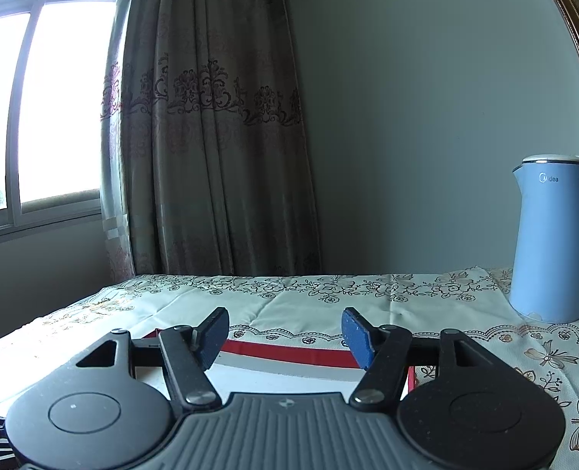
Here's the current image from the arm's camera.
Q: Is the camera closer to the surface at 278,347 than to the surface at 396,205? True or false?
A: true
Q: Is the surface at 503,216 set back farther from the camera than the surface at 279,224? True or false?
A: false
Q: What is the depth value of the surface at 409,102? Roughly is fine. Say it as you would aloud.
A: thirty-seven inches
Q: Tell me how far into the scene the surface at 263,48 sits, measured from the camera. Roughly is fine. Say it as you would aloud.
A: forty-five inches
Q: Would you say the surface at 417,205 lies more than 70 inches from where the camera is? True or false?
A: false
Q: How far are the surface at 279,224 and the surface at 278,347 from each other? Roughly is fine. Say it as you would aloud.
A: thirty-eight inches
